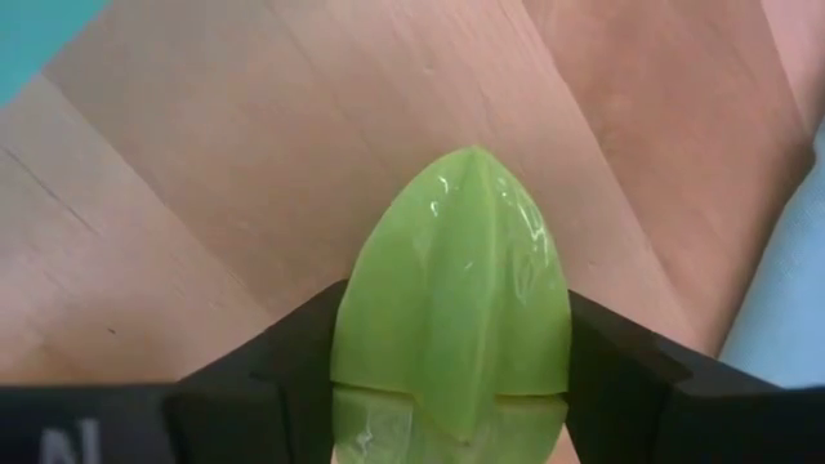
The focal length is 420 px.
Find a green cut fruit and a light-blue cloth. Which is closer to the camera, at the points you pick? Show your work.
Green cut fruit: at (451, 343), depth ≈ 7.9 cm
Light-blue cloth: at (775, 346), depth ≈ 11.8 cm
Comparison: 7.9 < 11.8
Closer: green cut fruit
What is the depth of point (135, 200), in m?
0.096
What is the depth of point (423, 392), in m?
0.081
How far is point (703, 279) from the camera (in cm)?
11.6
